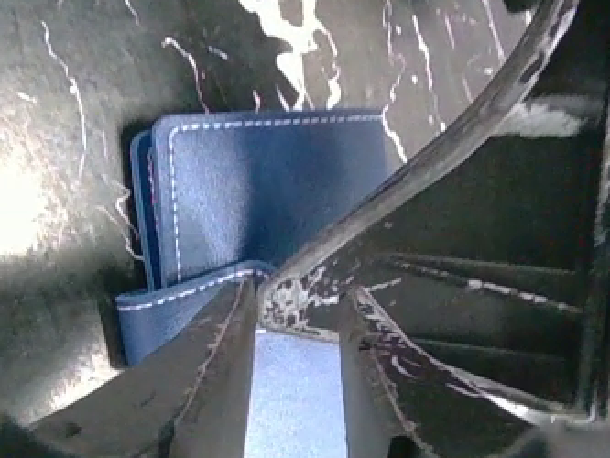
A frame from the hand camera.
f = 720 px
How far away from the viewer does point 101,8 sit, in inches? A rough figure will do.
~7 in
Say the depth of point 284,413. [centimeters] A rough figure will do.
~20 cm
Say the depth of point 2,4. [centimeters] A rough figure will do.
~16 cm
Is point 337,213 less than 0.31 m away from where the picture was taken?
Yes
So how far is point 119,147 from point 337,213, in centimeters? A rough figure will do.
~6 cm
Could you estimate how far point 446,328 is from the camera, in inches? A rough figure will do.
~7 in
